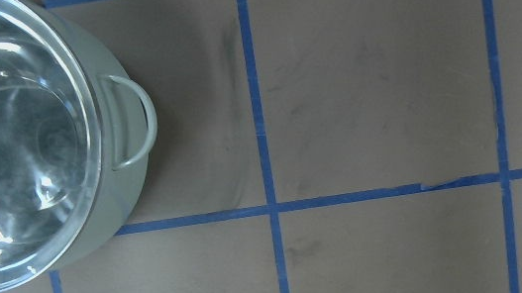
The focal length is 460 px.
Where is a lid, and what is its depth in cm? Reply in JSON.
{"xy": [19, 127], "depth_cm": 43.6}
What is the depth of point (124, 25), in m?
0.456
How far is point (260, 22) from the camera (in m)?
0.451
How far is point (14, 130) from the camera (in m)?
0.437
